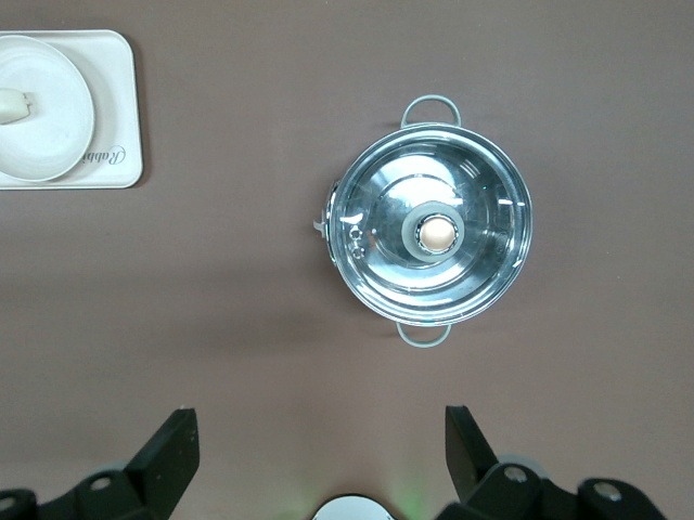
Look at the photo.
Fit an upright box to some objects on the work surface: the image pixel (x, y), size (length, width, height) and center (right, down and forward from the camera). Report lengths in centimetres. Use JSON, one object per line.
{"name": "silver metal pot", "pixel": [431, 224], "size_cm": [28.5, 23.8, 18.4], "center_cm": [11.3, -2.7, 54.0]}

